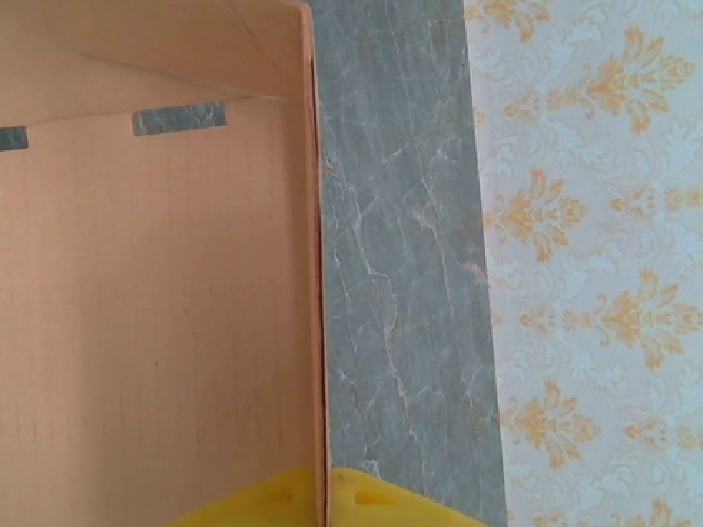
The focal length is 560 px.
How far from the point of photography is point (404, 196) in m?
0.312

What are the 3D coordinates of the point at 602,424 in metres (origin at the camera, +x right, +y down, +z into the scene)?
(0.162, 0.105, 0.363)

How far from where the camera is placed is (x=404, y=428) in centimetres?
29.8

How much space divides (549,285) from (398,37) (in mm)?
185

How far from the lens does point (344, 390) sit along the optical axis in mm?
259

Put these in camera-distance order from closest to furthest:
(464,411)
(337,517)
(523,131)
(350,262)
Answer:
(337,517) < (350,262) < (464,411) < (523,131)

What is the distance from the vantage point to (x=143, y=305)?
12.3 cm

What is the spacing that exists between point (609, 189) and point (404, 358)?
0.170 meters

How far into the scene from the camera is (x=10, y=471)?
0.124 metres

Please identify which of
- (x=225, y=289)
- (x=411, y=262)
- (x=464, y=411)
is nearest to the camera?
(x=225, y=289)

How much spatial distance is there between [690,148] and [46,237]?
13.22 inches

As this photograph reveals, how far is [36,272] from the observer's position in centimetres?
12.4

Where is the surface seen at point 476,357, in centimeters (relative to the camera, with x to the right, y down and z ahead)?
(8.2, 6.2, 37.1)

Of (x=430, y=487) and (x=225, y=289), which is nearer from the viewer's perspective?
(x=225, y=289)

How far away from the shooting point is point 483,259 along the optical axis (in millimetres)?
390

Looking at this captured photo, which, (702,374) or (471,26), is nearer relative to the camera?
(702,374)

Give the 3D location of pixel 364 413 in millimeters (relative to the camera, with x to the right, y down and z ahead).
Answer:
(6, 73, 270)

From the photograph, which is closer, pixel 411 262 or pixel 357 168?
pixel 357 168

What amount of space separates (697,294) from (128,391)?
1.063 ft

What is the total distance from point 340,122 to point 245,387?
0.176 m

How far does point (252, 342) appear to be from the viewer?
12.0cm

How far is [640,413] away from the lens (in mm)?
350

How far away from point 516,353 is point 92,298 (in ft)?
1.063
